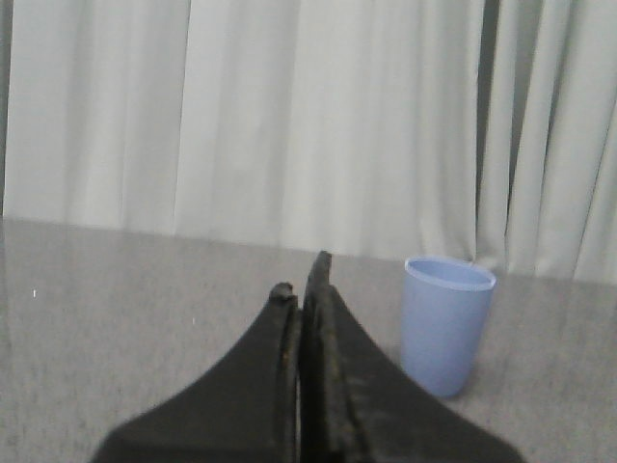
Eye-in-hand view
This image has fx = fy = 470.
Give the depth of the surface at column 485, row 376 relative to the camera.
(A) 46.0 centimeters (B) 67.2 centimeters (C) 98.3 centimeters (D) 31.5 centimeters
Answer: A
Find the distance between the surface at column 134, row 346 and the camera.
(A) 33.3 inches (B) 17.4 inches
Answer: B
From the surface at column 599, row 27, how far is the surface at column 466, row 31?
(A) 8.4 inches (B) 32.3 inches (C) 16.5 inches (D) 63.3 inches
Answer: A
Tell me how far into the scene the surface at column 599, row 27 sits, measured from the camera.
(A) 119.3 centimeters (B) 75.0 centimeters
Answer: B
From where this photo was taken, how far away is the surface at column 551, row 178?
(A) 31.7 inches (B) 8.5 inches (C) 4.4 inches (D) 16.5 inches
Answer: A
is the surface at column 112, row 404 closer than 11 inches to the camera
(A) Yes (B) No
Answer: B
